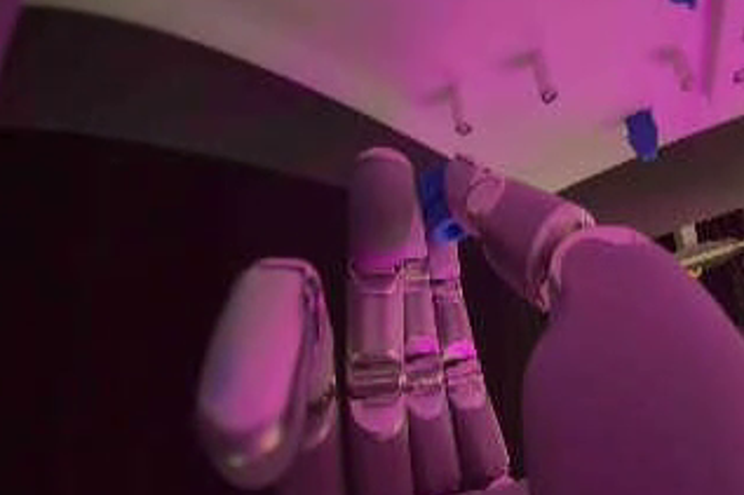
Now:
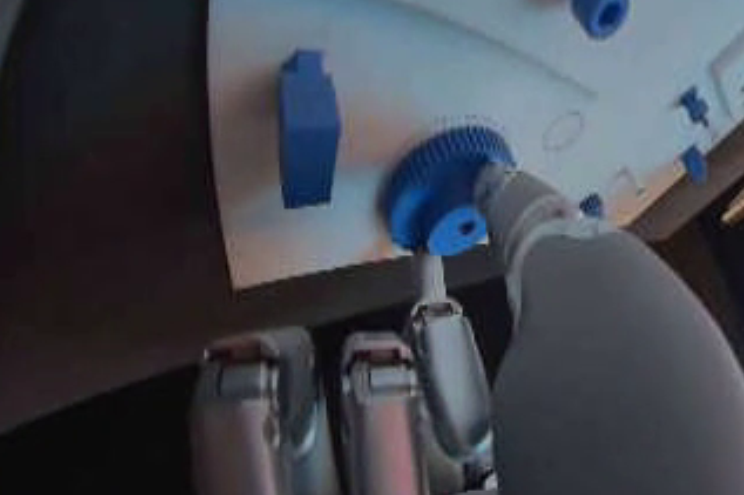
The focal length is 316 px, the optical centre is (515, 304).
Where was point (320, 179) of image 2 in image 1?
moved
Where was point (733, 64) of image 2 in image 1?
out of view
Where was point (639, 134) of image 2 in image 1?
out of view
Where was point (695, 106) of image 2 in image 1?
out of view
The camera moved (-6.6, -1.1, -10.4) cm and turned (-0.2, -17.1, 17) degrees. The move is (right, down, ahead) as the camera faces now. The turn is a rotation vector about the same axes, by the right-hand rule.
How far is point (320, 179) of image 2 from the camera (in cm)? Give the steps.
Match in image 1: it moved, so can't triangulate
Depth by eye ≈ 6.3 cm
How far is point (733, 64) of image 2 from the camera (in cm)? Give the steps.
Match in image 1: out of view, so can't triangulate
Depth by eye ≈ 14.5 cm
